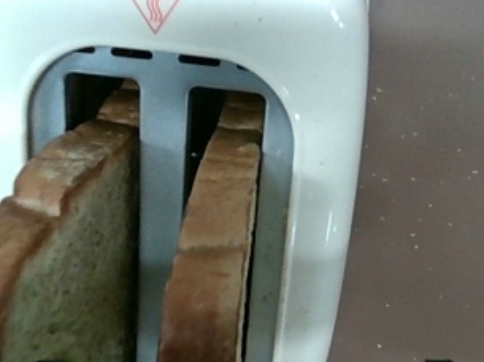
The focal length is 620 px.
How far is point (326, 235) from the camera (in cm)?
20.6
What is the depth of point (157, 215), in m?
0.213
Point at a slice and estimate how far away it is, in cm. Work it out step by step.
Position in the image: (210, 310)
Edge pixels: (164, 300), (245, 309)
Apparent span = sqrt((245 - 164)^2 + (309 - 300)^2) = 81 px
Actual span: about 1.9 cm
Distance = focal length * actual span / apparent span = 620 * 1.9 / 81 = 14.5 cm
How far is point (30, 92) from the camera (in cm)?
20.0
